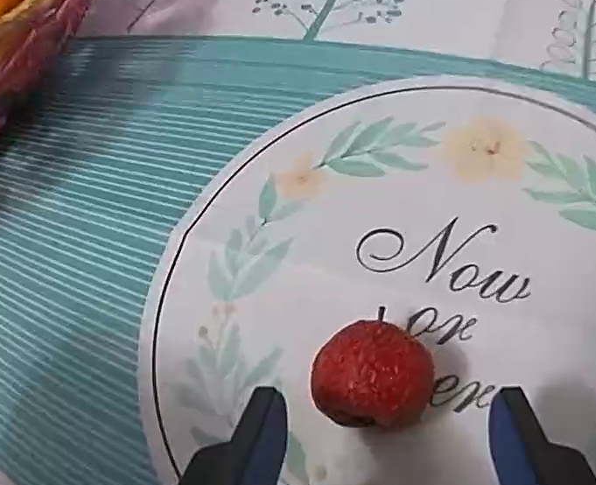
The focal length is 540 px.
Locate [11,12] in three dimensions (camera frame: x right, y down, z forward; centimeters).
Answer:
(-15.3, -11.7, 23.2)

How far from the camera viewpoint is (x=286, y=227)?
7.58 inches

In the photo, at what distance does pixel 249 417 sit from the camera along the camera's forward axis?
108mm

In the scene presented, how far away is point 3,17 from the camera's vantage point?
0.754 feet

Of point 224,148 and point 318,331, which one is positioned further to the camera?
point 224,148

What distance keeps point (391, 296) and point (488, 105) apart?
87 mm

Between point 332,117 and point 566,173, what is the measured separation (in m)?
0.094

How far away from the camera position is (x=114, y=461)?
16.8 cm

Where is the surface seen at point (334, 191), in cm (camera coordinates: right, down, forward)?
(1.3, -1.9, 19.4)

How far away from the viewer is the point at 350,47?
0.758 ft

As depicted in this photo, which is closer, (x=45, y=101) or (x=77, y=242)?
(x=77, y=242)

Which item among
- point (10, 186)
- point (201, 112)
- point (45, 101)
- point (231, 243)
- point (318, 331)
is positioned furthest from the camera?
point (45, 101)

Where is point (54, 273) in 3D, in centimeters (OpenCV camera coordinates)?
(-10.8, 1.3, 21.8)

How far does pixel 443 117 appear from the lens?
19.7cm

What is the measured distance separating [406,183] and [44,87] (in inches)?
9.42

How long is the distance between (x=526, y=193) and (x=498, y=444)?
3.78 inches

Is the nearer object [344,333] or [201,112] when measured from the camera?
[344,333]

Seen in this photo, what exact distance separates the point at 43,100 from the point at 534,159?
27.1cm

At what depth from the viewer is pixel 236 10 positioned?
0.272 metres

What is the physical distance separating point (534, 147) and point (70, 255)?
19.4cm

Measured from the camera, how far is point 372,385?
5.16 inches

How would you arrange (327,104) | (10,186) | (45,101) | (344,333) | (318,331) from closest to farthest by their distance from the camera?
(344,333)
(318,331)
(327,104)
(10,186)
(45,101)

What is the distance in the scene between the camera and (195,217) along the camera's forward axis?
207mm
